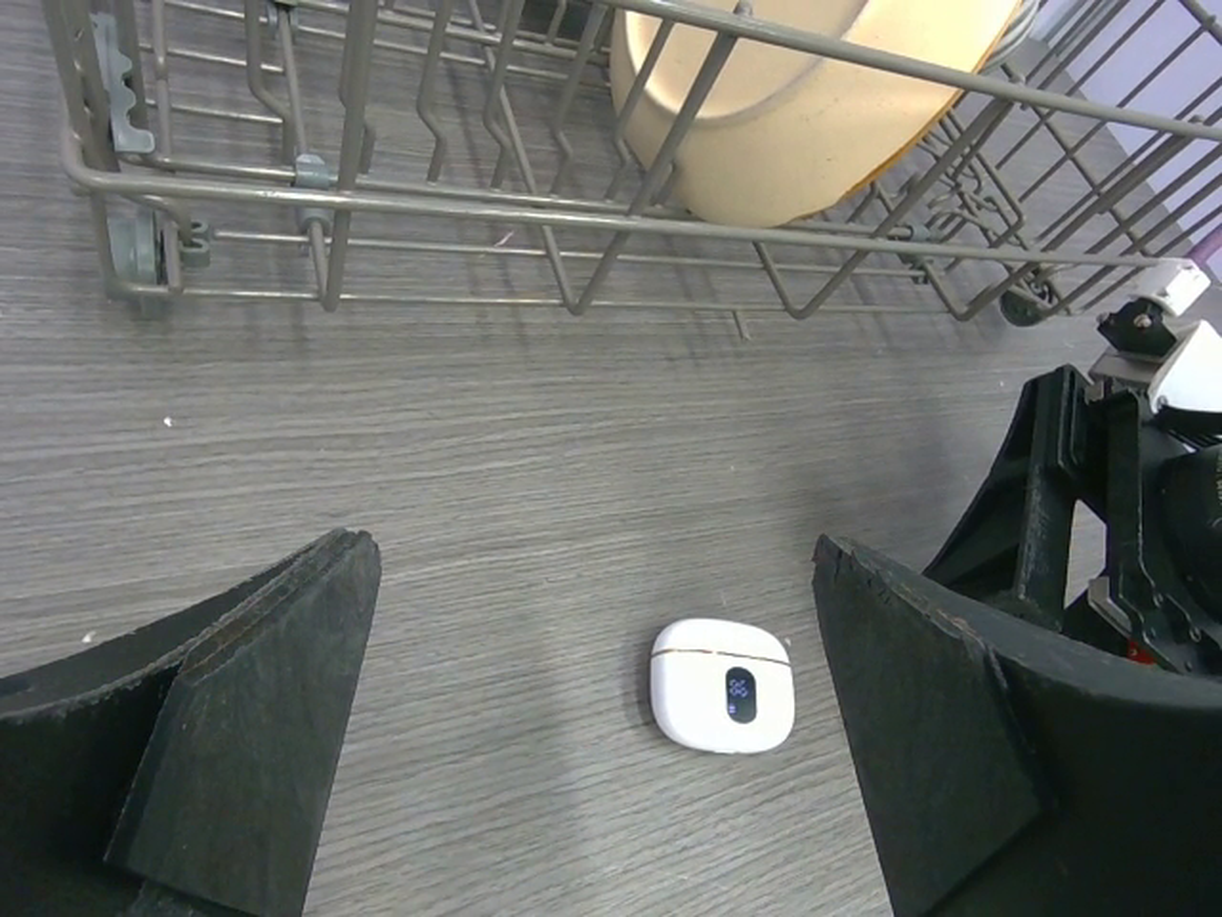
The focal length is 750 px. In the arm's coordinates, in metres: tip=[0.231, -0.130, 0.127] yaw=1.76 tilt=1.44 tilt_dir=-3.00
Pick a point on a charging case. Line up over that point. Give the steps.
Charging case: pixel (718, 673)
Where the gripper would land: (466, 695)
Gap right in the picture ≈ 0.079 m
Gap up in the picture ≈ 0.008 m
Picture right, in the arm's axes = (cos(yaw), sin(yaw)) = (cos(1.76), sin(1.76)) = (-0.188, 0.982)
Picture up, in the arm's axes = (-sin(yaw), cos(yaw)) = (-0.982, -0.188)
Move = gap right · picture right + gap up · picture up = 0.079 · (-0.188, 0.982) + 0.008 · (-0.982, -0.188) = (-0.023, 0.076) m
Target = tip + move = (0.231, -0.130) + (-0.023, 0.076) = (0.208, -0.054) m
Distance to move = √((-0.023)² + 0.076²) = 0.079 m
Lined up to begin with (within 0.02 m)? 0.079 ≥ 0.02, so no
